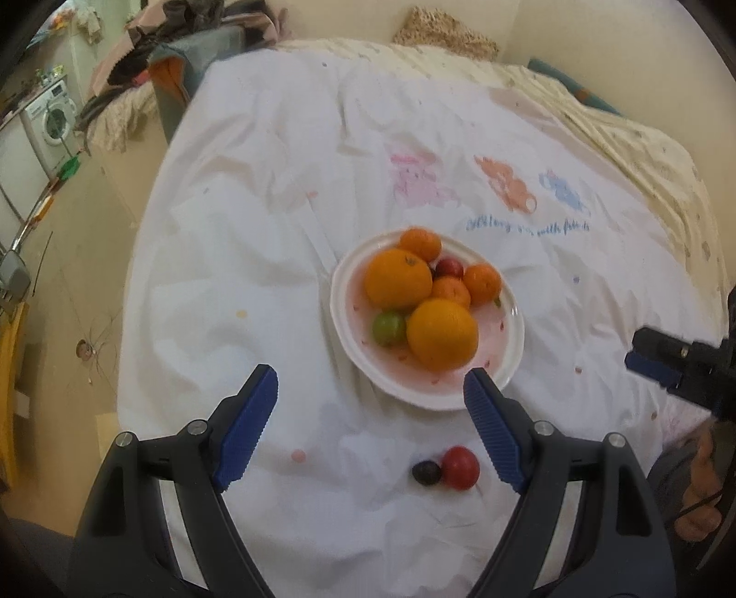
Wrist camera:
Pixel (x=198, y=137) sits 300 mm from the camera.
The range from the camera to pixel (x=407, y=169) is 394 mm.
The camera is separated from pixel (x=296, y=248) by 277 mm.
